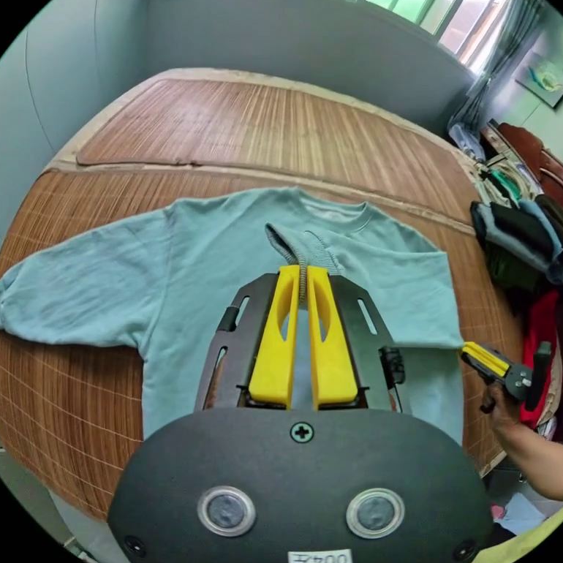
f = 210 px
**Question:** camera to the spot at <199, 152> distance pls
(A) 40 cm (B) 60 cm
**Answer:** (A)

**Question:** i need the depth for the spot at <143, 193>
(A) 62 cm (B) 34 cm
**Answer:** (B)

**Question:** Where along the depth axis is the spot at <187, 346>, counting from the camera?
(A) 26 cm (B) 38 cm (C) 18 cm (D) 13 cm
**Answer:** (A)

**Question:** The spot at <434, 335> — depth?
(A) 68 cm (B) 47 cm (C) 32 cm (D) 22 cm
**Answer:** (C)

